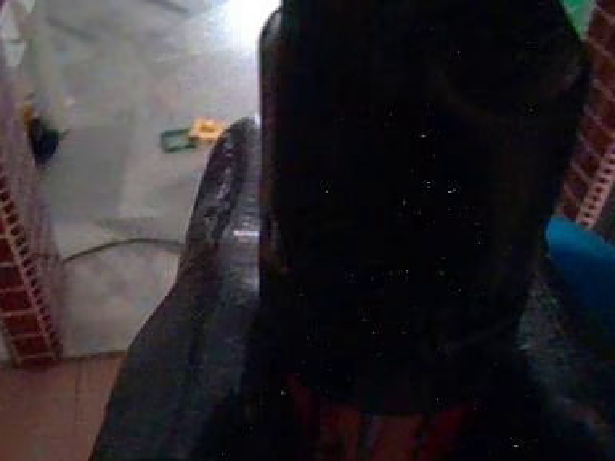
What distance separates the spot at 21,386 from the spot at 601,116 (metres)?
0.958
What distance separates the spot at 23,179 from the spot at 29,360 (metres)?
0.287
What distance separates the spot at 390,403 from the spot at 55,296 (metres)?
1.019
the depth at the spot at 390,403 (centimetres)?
6.2
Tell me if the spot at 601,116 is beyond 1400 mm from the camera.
No.
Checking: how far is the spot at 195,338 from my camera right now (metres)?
0.061
